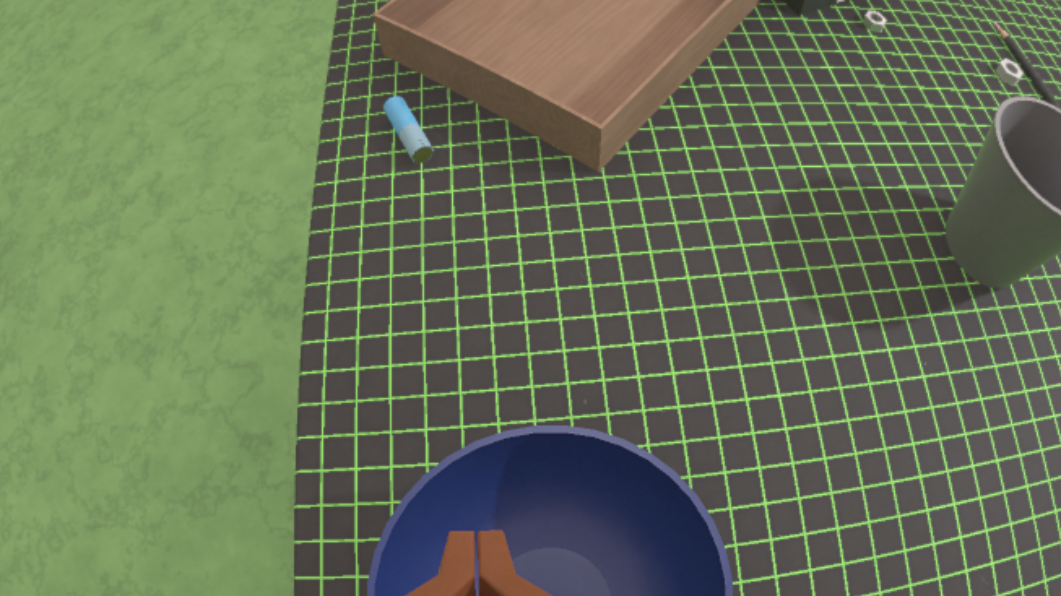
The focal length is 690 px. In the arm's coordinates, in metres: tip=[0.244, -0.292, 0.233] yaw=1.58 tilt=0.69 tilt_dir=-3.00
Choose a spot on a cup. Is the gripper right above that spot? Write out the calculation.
Cup: pixel (1009, 211)
Going straight down, the gripper lands at: (509, 592)
Gap right in the image ≈ 0.270 m
Gap up in the image ≈ 0.155 m
Image right, in the arm's axes = (cos(yaw), sin(yaw)) = (cos(1.58), sin(1.58)) = (-0.009, 1.000)
Image up, in the arm's axes = (-sin(yaw), cos(yaw)) = (-1.000, -0.009)
Move = gap right × image right + gap up × image up = 0.270 × (-0.009, 1.000) + 0.155 × (-1.000, -0.009) = (-0.157, 0.269) m
New position = tip + move = (0.244, -0.292) + (-0.157, 0.269) = (0.087, -0.023) m
Distance to move = √((-0.157)² + 0.269²) = 0.311 m
Lined up (within 0.02 m)? 0.311 ≥ 0.02, so no
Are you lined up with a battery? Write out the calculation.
Battery: pixel (408, 130)
Going straight down, the gripper lands at: (509, 592)
Gap right in the image ≈ -0.054 m
Gap up in the image ≈ 0.264 m
Image right, in the arm's axes = (cos(yaw), sin(yaw)) = (cos(1.58), sin(1.58)) = (-0.009, 1.000)
Image up, in the arm's axes = (-sin(yaw), cos(yaw)) = (-1.000, -0.009)
Move = gap right × image right + gap up × image up = -0.054 × (-0.009, 1.000) + 0.264 × (-1.000, -0.009) = (-0.264, -0.056) m
New position = tip + move = (0.244, -0.292) + (-0.264, -0.056) = (-0.020, -0.348) m
Distance to move = √((-0.264)² + (-0.056)²) = 0.270 m
Lined up (within 0.02 m)? 0.270 ≥ 0.02, so no
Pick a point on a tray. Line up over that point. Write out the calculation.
Tray: pixel (571, 31)
Going straight down, the gripper lands at: (509, 592)
Gap right in the image ≈ 0.052 m
Gap up in the image ≈ 0.360 m
Image right, in the arm's axes = (cos(yaw), sin(yaw)) = (cos(1.58), sin(1.58)) = (-0.009, 1.000)
Image up, in the arm's axes = (-sin(yaw), cos(yaw)) = (-1.000, -0.009)
Move = gap right × image right + gap up × image up = 0.052 × (-0.009, 1.000) + 0.360 × (-1.000, -0.009) = (-0.360, 0.049) m
New position = tip + move = (0.244, -0.292) + (-0.360, 0.049) = (-0.116, -0.243) m
Distance to move = √((-0.360)² + 0.049²) = 0.363 m
Already lined up (within 0.02 m)? 0.363 ≥ 0.02, so no
